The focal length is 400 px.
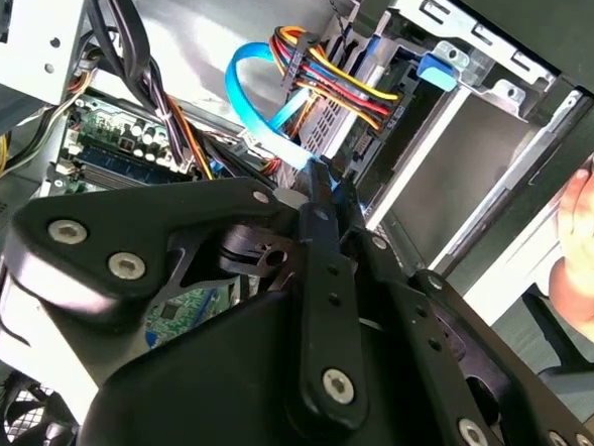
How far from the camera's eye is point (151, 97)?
0.242 meters

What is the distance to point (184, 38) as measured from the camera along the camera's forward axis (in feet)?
0.965

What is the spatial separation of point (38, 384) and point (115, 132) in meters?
0.225

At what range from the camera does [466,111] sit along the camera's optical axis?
0.267 meters

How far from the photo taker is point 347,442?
0.208 ft

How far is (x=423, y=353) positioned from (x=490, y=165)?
7.12 inches

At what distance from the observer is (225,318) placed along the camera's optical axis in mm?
77

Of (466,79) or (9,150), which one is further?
(9,150)

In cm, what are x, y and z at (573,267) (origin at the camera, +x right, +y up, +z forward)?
(30.6, -5.0, 43.9)

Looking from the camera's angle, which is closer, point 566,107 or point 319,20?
point 566,107

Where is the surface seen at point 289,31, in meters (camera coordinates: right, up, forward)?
(-0.003, 0.085, 0.176)

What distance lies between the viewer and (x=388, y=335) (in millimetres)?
91

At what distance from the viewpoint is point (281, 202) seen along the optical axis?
0.124 meters

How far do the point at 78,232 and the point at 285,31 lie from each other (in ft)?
0.461

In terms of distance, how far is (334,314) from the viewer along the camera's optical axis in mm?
79

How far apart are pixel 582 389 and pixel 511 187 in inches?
33.61

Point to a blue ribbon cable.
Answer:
(240, 99)

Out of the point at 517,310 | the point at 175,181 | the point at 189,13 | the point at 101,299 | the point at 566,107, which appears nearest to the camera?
the point at 101,299
